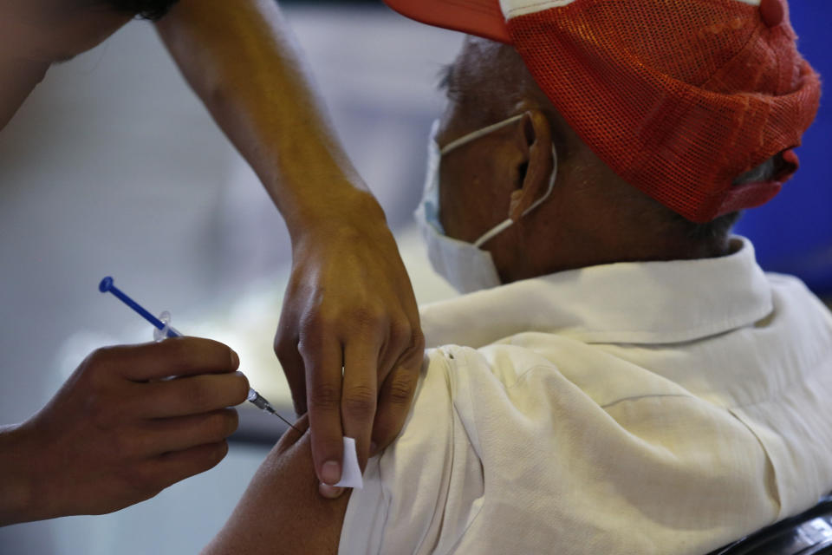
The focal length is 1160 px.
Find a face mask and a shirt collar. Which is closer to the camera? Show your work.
Face mask: pixel (452, 250), depth ~ 76.3 cm
Shirt collar: pixel (611, 302), depth ~ 66.6 cm
Depths: 66.6 < 76.3
Closer: shirt collar
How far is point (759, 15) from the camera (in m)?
0.644
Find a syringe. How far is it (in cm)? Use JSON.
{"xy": [174, 333], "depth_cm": 60.8}
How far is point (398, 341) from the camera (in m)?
0.607
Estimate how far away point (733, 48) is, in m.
0.631
